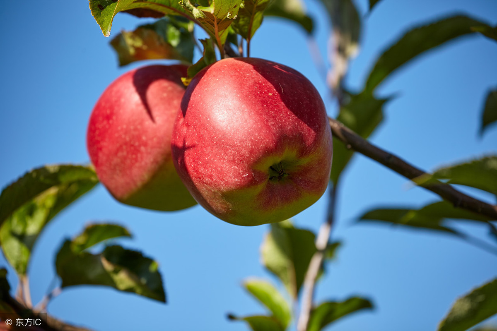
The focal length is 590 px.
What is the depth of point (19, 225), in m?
0.390
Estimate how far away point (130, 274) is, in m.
0.348
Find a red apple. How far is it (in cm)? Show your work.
Position in the image: (252, 141)
Edges: (222, 61), (281, 219)
Size in the image = √((281 − 222)² + (219 − 61)²) = 169 px
Real size ≈ 7.7 cm
Distance from the camera = focal length × real size ÷ size in the image = 590 × 7.7 ÷ 169 = 26.9 cm
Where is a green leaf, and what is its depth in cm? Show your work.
Position in the image: (423, 216)
Edges: (362, 216), (488, 219)
Size in the image = √((488 − 362)² + (219 − 216)²) = 126 px
Real size ≈ 7.6 cm
Distance from the camera = focal length × real size ÷ size in the image = 590 × 7.6 ÷ 126 = 35.6 cm
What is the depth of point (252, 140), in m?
0.258
